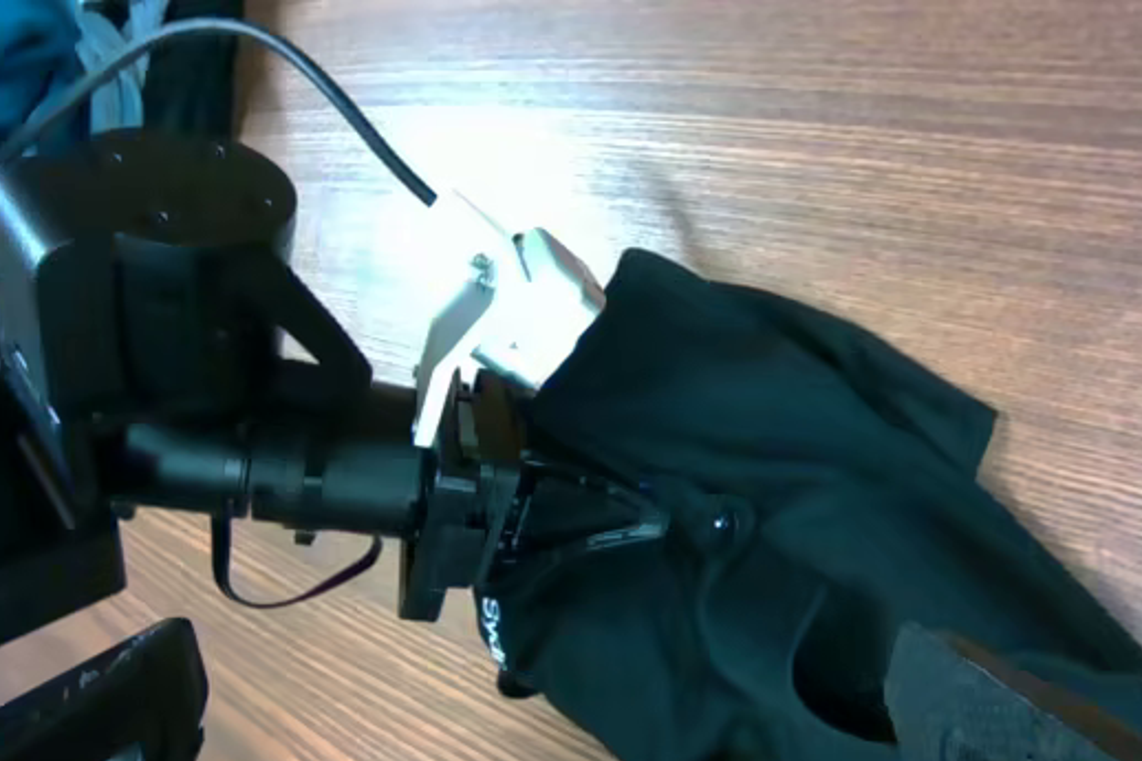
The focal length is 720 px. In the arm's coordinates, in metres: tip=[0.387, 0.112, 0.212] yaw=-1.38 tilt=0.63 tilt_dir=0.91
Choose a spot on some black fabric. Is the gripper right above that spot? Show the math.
Black fabric: pixel (704, 638)
Going straight down, the gripper lands at: (795, 498)
Gap right in the picture ≈ -0.036 m
Gap up in the picture ≈ -0.060 m
Picture right, in the arm's axes = (cos(yaw), sin(yaw)) = (cos(-1.38), sin(-1.38)) = (0.190, -0.982)
Picture up, in the arm's axes = (-sin(yaw), cos(yaw)) = (0.982, 0.190)
Move = gap right · picture right + gap up · picture up = -0.036 · (0.190, -0.982) + (-0.060) · (0.982, 0.190) = (-0.066, 0.024) m
Goal = tip + move = (0.387, 0.112) + (-0.066, 0.024) = (0.321, 0.136) m
Distance to move = √((-0.066)² + 0.024²) = 0.070 m
Lined up (within 0.02 m)? 0.070 ≥ 0.02, so no
